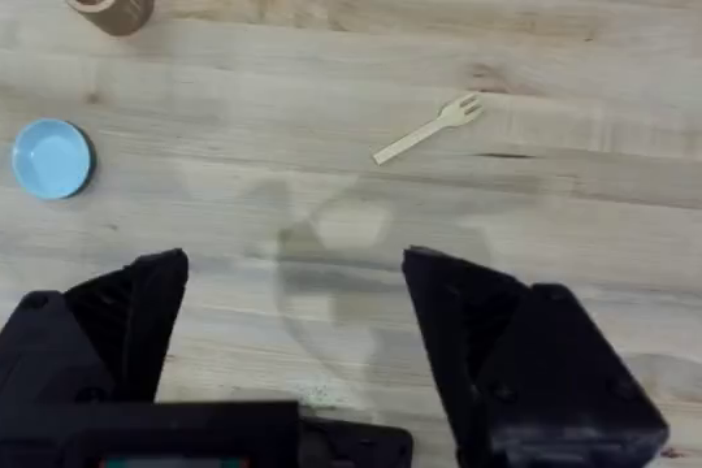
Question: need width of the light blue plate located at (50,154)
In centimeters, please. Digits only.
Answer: 7.9

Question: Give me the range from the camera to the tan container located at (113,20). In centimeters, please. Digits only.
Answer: 43.6

